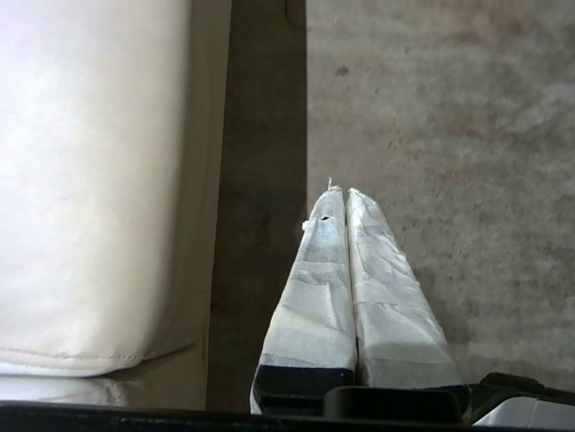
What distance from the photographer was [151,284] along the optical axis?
23.3cm

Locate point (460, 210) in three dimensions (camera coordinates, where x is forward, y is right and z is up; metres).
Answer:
(0.682, 0.311, 0.010)

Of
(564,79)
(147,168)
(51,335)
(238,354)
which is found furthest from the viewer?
(564,79)

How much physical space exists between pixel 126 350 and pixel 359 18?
0.765m

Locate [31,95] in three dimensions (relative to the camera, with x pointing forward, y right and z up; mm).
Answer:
(241, -153, 72)

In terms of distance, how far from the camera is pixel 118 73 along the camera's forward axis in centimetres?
25.2

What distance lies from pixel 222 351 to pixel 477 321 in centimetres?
42.5

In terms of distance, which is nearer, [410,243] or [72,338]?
[72,338]

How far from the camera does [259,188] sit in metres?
0.685

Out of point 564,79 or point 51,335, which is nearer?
point 51,335

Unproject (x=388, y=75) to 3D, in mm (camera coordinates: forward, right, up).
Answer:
(746, 195, 270)

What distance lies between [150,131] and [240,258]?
1.390ft

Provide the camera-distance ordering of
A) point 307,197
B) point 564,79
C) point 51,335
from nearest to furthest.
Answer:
point 51,335 < point 307,197 < point 564,79

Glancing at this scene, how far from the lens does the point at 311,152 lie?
27.73 inches

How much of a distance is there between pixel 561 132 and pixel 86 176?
0.822m

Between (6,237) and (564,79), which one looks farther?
(564,79)

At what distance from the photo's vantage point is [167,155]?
25.2 centimetres

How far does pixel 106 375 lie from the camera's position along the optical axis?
227mm

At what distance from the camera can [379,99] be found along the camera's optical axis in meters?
0.733

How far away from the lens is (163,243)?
240mm

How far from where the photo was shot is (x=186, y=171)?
267mm

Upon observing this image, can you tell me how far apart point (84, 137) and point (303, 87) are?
554 millimetres

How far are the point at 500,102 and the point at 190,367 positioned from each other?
720 mm
